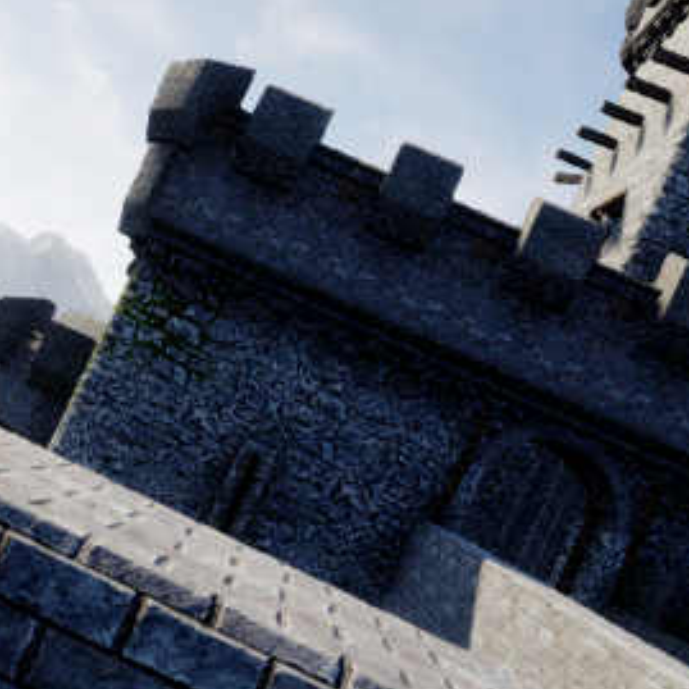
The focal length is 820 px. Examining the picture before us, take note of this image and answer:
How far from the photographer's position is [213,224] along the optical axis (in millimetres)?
17034

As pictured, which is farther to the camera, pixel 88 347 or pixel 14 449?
pixel 88 347

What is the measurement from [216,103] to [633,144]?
52.1 ft

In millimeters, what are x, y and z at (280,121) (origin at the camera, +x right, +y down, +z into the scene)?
(-1402, -4498, 16834)

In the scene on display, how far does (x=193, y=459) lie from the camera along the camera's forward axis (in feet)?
55.5

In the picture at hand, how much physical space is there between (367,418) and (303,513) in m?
2.39

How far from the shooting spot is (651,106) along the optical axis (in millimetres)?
27978

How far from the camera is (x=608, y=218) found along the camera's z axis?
26577mm

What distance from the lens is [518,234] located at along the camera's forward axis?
689 inches

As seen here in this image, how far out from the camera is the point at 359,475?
17.1m

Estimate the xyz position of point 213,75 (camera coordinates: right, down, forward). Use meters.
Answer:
(-2.80, -5.56, 17.05)

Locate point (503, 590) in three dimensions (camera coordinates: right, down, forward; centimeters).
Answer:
(183, 295, 999)

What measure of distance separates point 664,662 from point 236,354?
11857mm

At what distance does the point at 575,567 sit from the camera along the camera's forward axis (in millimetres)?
18030

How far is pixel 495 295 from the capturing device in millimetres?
17287

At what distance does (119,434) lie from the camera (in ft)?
55.3

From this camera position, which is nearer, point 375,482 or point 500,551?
point 375,482

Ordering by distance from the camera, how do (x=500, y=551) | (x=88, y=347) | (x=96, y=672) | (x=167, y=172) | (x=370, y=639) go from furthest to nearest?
(x=500, y=551) > (x=88, y=347) > (x=167, y=172) > (x=370, y=639) > (x=96, y=672)

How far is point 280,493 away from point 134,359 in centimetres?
419

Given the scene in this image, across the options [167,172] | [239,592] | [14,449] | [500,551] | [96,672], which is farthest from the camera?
[500,551]

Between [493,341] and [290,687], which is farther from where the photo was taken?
[493,341]

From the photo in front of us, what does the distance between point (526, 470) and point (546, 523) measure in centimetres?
1171

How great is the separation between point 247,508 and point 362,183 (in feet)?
23.4
